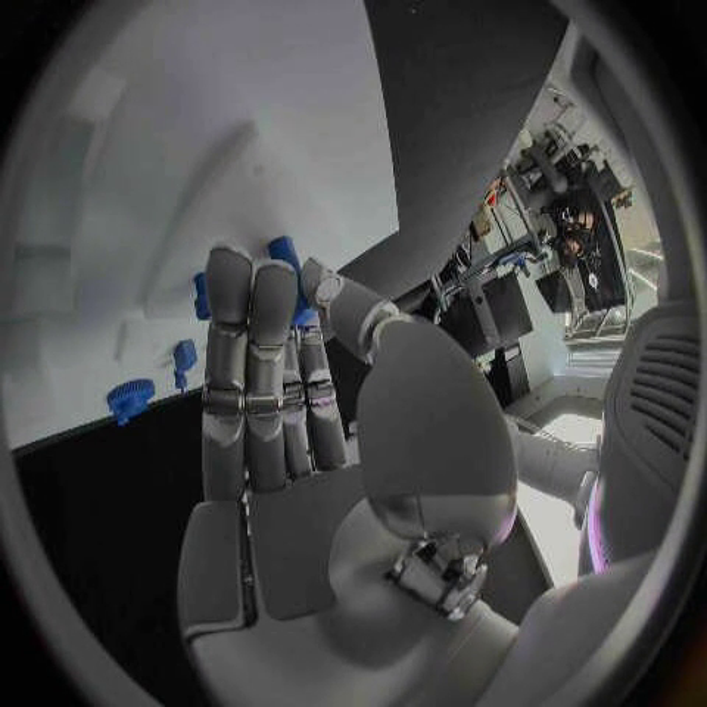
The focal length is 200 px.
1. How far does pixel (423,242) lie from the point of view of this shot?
0.247 m
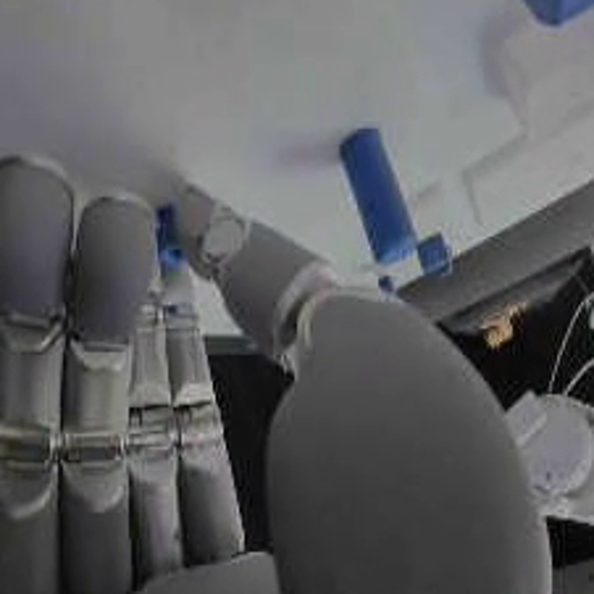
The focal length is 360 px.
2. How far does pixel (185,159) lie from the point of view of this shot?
0.124 m
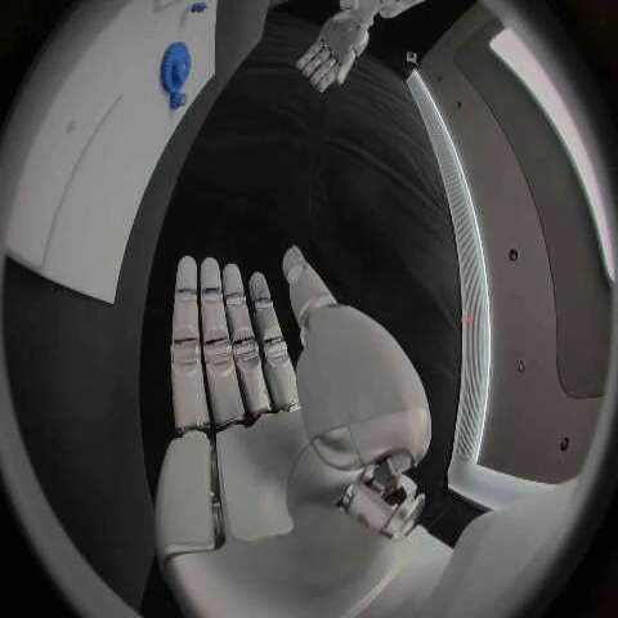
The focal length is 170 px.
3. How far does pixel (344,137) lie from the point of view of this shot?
0.851 m
